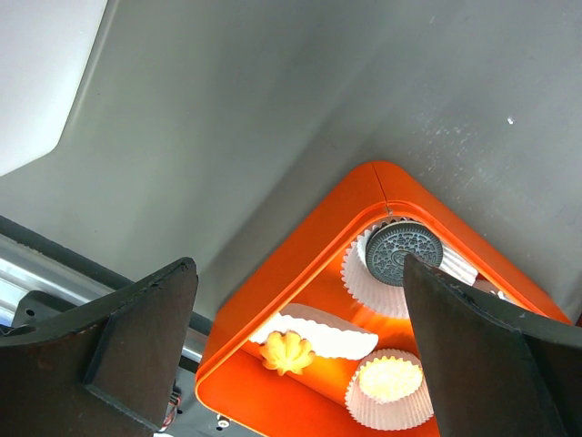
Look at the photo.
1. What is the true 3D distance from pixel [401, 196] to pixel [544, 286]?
15.0 centimetres
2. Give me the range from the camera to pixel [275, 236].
22.9 centimetres
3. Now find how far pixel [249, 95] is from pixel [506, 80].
13.1 centimetres
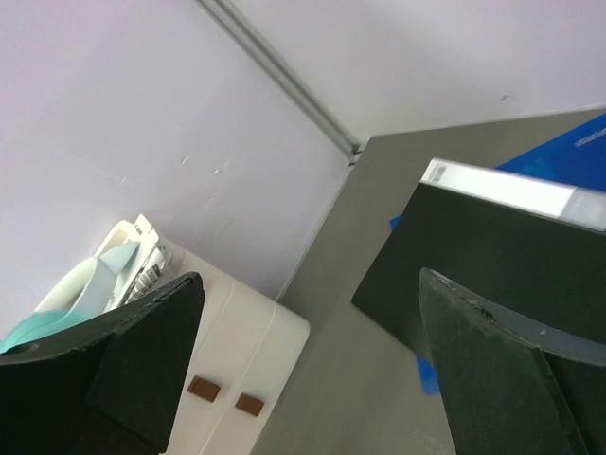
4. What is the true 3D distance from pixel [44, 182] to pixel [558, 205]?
64.0 centimetres
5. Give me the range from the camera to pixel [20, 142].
48.9 centimetres
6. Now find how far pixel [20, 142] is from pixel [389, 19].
51.6 centimetres
